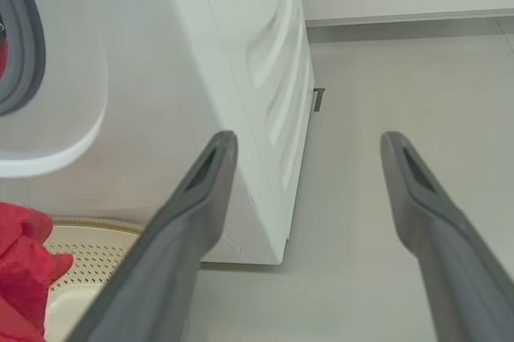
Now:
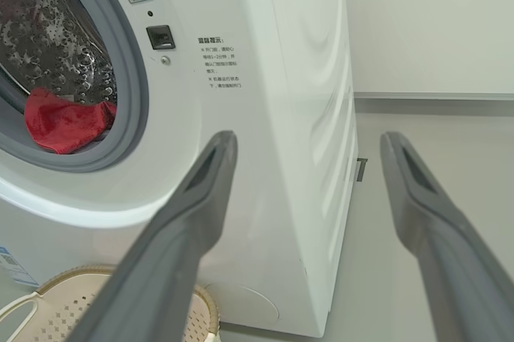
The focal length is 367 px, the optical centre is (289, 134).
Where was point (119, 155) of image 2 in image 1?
[25, 91]
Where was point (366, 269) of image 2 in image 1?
[324, 196]
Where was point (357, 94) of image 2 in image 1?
[309, 21]
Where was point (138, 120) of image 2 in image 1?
[34, 47]
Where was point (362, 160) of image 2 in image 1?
[319, 90]
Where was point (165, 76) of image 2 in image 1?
out of view
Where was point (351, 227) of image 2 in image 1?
[308, 158]
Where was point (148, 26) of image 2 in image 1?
out of view
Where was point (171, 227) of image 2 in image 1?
on the gripper
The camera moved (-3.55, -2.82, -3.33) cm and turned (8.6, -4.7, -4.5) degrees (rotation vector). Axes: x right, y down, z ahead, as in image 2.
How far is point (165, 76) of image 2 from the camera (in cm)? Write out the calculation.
Match in image 1: out of view, so can't triangulate
Depth ≈ 33.9 cm
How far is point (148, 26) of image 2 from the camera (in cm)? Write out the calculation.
Match in image 1: out of view, so can't triangulate
Depth ≈ 31.4 cm
